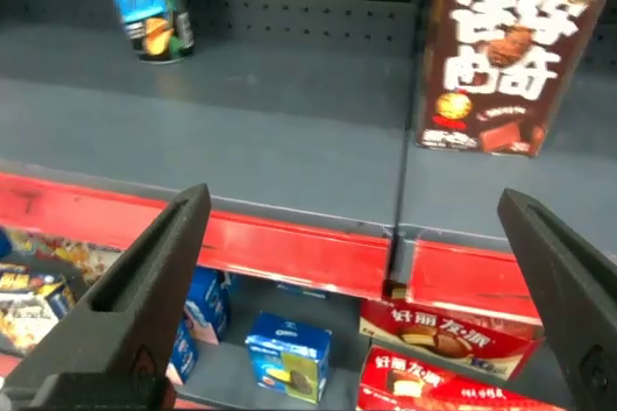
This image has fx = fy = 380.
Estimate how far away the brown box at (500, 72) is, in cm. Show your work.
Real size: about 10.3 cm
Endpoints: (424, 67), (569, 78)
Apparent size = sqrt((569 - 424)^2 + (78 - 67)^2) = 145 px
Depth = focal length * real size / apparent size = 380 * 10.3 / 145 = 27.0 cm
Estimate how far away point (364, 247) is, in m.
0.246
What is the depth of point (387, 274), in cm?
25.6
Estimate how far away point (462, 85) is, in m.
0.284
